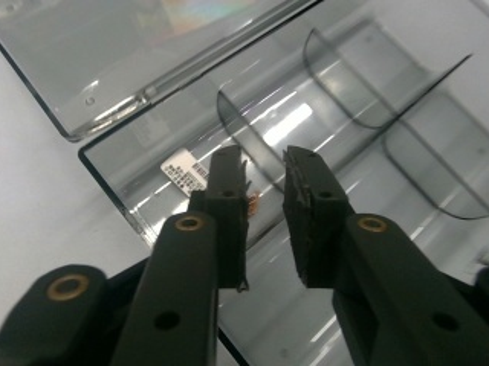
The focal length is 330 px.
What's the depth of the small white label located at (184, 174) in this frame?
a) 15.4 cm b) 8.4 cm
a)
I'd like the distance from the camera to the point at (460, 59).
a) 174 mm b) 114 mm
a)
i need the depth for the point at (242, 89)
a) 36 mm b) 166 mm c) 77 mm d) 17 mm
b)
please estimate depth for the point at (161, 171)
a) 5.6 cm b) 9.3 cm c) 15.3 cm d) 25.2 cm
c)
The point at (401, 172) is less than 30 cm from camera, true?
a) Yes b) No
a)
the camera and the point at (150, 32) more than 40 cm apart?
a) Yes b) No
b)
